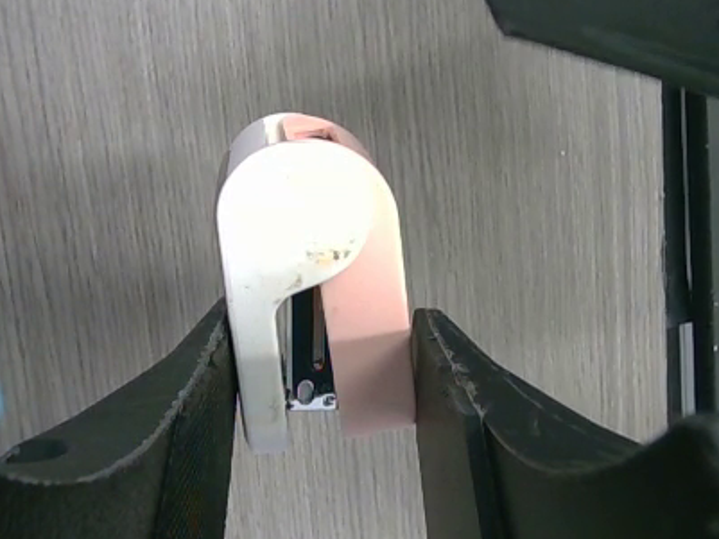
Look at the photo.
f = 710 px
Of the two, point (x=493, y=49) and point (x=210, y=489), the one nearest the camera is point (x=210, y=489).
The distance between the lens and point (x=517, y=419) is 9cm.
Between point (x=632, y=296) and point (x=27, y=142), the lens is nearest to point (x=27, y=142).
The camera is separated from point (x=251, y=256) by 12cm.
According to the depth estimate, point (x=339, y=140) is 12cm from the camera.
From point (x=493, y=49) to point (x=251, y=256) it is 20cm.
